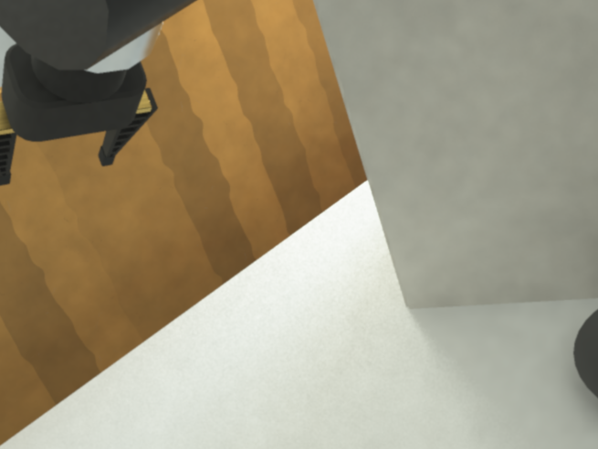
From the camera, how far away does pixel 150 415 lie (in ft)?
2.32

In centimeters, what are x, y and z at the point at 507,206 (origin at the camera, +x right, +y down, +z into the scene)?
(16.9, -1.5, 62.3)

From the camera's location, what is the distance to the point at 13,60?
18.67 inches

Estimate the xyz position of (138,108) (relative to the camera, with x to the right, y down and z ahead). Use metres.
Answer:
(-0.113, -0.082, 0.546)

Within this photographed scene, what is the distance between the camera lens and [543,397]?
0.58 metres

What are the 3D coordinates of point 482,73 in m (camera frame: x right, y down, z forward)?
(0.135, -0.110, 0.562)

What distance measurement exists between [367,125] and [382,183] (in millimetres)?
55

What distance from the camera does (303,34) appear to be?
95.8 cm

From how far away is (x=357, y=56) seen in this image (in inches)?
22.84

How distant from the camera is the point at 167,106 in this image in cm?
87.2

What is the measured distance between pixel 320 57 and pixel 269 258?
0.940 ft

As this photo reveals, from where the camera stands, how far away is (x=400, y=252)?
2.232 ft

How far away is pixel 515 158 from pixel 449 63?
0.307 ft

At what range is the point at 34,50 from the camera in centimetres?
39.0

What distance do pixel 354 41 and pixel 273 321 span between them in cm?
30.7

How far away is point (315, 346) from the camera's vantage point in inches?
28.13
